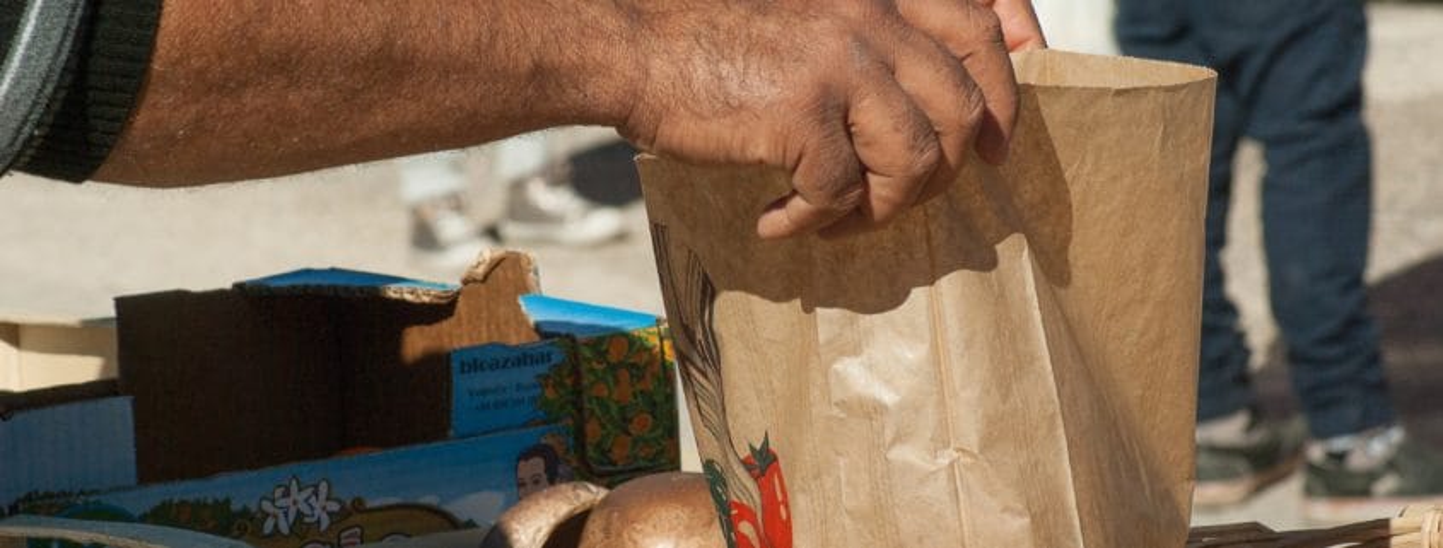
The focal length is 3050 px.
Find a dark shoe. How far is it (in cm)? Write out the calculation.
Location: (1247, 461)
Endpoints: (1192, 492), (1303, 429)
Apparent size = √((1303 - 1192)² + (492 - 429)²) = 128 px
True size ≈ 17.0 cm
Distance = focal length · true size / apparent size = 3050 · 17.0 / 128 = 405.1 cm
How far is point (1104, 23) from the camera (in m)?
3.85
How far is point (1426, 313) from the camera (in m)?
4.97
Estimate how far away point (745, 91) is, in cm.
186.2
